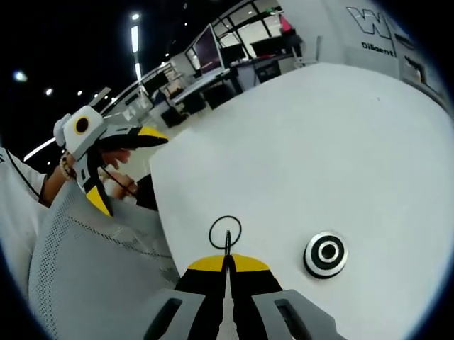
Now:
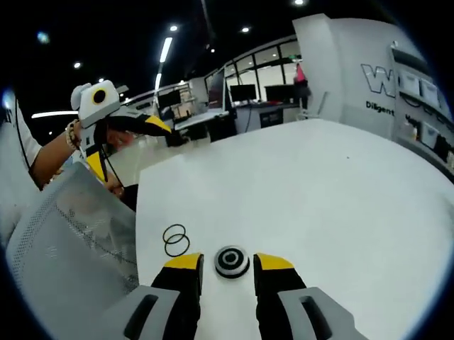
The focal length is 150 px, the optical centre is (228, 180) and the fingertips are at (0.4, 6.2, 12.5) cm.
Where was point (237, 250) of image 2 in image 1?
[331, 239]
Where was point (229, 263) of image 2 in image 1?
[326, 259]
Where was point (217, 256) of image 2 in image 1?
[309, 250]
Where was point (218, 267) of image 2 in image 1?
[310, 266]
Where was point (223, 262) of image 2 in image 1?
[318, 258]
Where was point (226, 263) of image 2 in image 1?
[322, 259]
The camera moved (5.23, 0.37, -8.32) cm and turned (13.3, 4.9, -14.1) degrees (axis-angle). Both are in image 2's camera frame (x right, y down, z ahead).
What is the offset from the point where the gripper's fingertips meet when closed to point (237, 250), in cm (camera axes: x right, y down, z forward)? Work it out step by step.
In image 1: (331, 239)
Lens distortion: too large to triangulate
Depth by eye ≈ 17.1 cm
Right of the camera ≈ 1.0 cm
Down from the camera ≈ 8.7 cm
Offset = (right, down, depth) - fingertips = (1.0, 8.7, 17.1) - (0.4, 6.2, 12.5) = (0.6, 2.5, 4.6) cm
Is that point where the fingertips would close? no
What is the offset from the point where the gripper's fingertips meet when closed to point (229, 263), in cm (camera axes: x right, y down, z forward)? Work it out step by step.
In image 1: (326, 259)
Lens distortion: too large to triangulate
Depth by eye ≈ 15.6 cm
Right of the camera ≈ 0.1 cm
Down from the camera ≈ 9.7 cm
Offset = (right, down, depth) - fingertips = (0.1, 9.7, 15.6) - (0.4, 6.2, 12.5) = (-0.3, 3.5, 3.1) cm
Is that point where the fingertips would close? no
